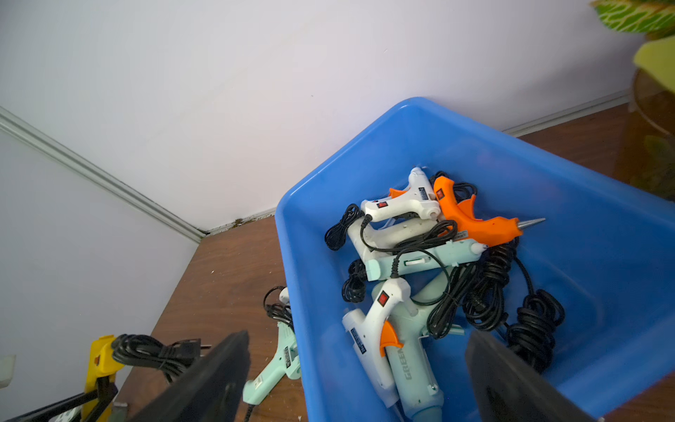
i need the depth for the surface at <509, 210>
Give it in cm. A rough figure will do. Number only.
29
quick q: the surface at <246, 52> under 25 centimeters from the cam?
No
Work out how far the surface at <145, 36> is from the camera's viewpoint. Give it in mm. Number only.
369
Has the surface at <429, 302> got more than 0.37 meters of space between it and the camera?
No
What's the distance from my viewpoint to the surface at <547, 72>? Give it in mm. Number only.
339
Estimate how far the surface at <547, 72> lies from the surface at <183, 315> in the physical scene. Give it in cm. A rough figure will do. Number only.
92
